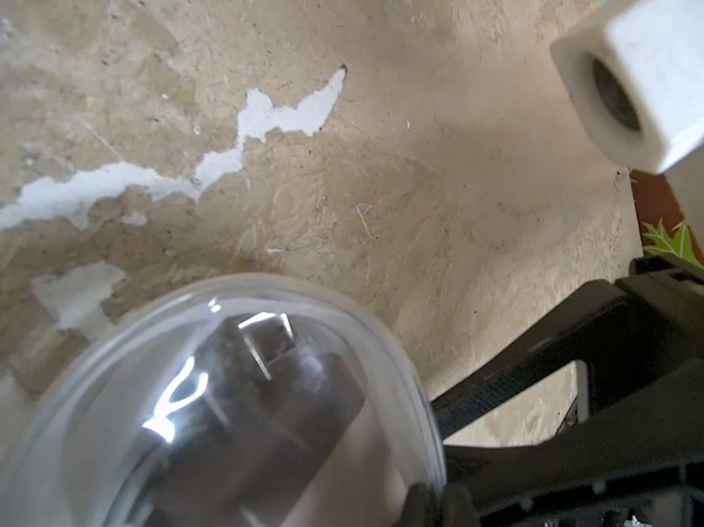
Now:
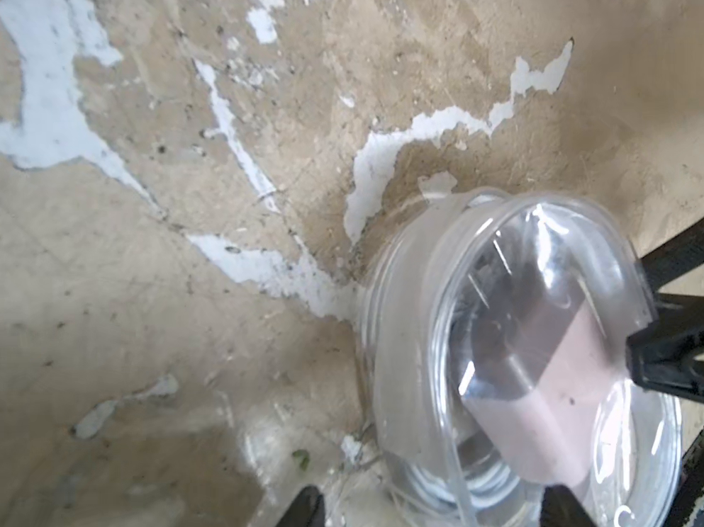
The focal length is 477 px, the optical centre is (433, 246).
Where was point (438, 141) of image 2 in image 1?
[83, 217]
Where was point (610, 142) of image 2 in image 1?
[402, 188]
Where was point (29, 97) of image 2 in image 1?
out of view
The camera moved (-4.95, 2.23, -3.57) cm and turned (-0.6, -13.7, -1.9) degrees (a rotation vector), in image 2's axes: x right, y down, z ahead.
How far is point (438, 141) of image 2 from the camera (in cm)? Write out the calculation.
Same point in image 1: (83, 217)
Lens distortion: small
Without the rotation = (83, 217) rotated by (0.6, 13.7, 1.9) degrees = (236, 208)
Shift in x = 236 - 438 = -202 px
Pixels from centre = 236 - 433 = -197 px
Depth = (focal length · move right - pixels from centre · move ahead) / shift = (477 · (-4.95) - (-197) · (-3.57)) / (-202) = (-2361.15 - 703.29) / (-202) = -3064.44 / (-202) = 15.2 cm
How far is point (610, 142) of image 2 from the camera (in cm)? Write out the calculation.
Same point in image 1: (402, 188)
Lens distortion: small
Without the rotation = (402, 188) rotated by (0.6, 13.7, 1.9) degrees = (519, 183)
Shift in x = 519 - 610 = -91 px
Pixels from centre = 519 - 433 = 86 px
Depth = (focal length · move right - pixels from centre · move ahead) / shift = (477 · (-4.95) - 86 · (-3.57)) / (-91) = (-2361.15 - (-307.02)) / (-91) = -2054.13 / (-91) = 22.6 cm
